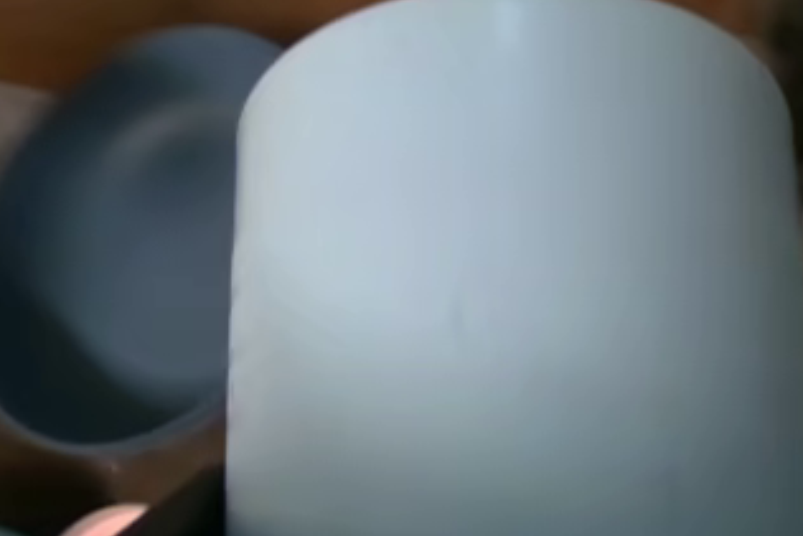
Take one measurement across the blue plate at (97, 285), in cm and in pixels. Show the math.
Actual span ≈ 19.5 cm
Edges: (78, 449), (142, 40)
Span in pixels = √((142 - 78)² + (449 - 40)²) = 414 px
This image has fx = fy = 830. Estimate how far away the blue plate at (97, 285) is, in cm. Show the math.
Distance = focal length · actual span / span in pixels = 830 · 19.5 / 414 = 39.1 cm
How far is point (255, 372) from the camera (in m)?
0.084
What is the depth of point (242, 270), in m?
0.090
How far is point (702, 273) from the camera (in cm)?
7.9
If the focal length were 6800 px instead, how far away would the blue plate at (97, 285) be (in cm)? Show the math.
Distance = focal length · actual span / span in pixels = 6800 · 19.5 / 414 = 320.3 cm
